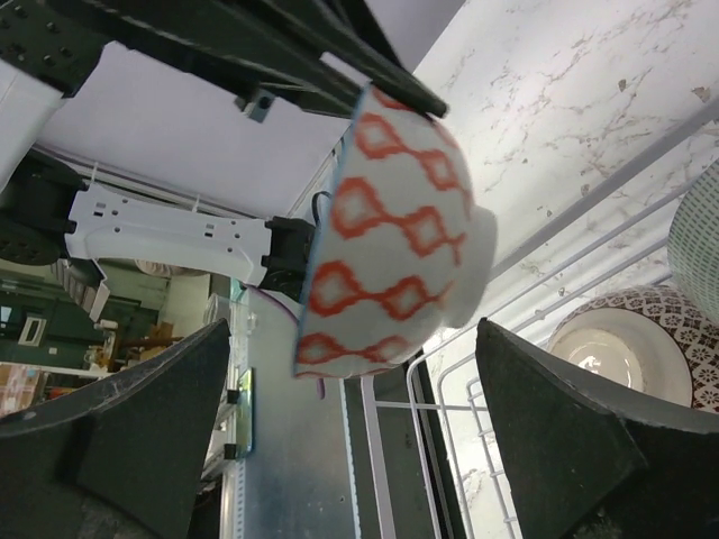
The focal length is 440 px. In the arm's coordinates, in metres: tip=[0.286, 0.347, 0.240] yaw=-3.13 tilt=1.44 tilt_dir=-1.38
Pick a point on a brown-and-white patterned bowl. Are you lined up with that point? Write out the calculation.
Brown-and-white patterned bowl: at (643, 337)
Where the gripper would land if lowered straight down: (659, 402)
Error right in the image ≈ 0.033 m (measured in the arm's xy plane; from this camera angle, the point appears left of the landing spot)
Error up in the image ≈ 0.017 m
Image right, in the arm's axes = (cos(yaw), sin(yaw)) = (cos(-3.13), sin(-3.13)) = (-1.000, -0.012)
Image up, in the arm's axes = (-sin(yaw), cos(yaw)) = (0.012, -1.000)
Move = error right × image right + error up × image up = 0.033 × (-1.000, -0.012) + 0.017 × (0.012, -1.000) = (-0.033, -0.017) m
Target = tip + move = (0.286, 0.347) + (-0.033, -0.017) = (0.253, 0.330) m
Length of the move = √((-0.033)² + (-0.017)²) = 0.037 m
Lined up (within 0.02 m)? 0.037 ≥ 0.02, so no
